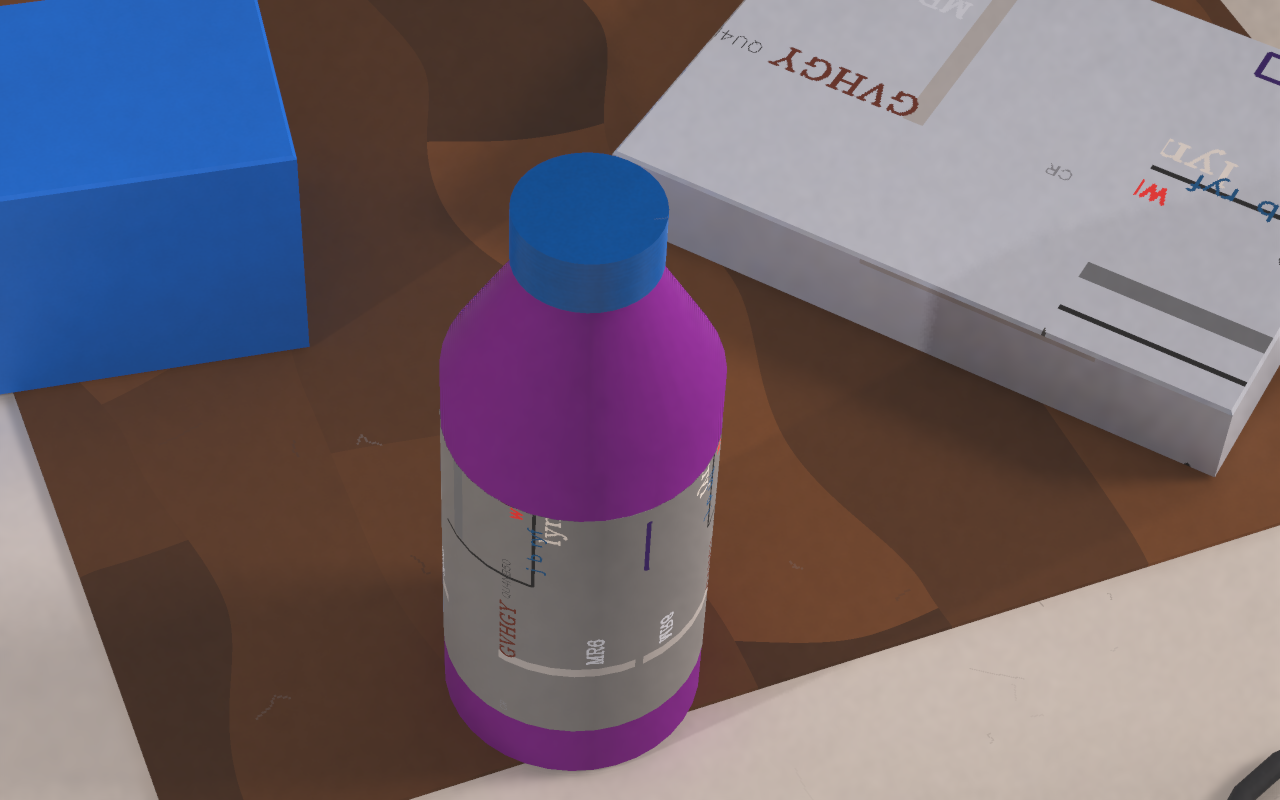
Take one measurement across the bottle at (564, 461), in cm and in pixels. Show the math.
Physical size ≈ 5.5 cm
Edges: (441, 463), (718, 459)
Size in pixels = √((718 − 441)² + (463 − 459)²) = 277 px
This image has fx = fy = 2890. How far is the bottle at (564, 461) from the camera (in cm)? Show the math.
Distance = focal length × physical size ÷ size in pixels = 2890 × 5.5 ÷ 277 = 57.4 cm
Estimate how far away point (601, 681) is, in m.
0.61
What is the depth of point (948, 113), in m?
0.74
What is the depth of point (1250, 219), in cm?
71.9
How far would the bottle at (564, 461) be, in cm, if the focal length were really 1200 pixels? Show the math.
Distance = focal length × physical size ÷ size in pixels = 1200 × 5.5 ÷ 277 = 23.8 cm
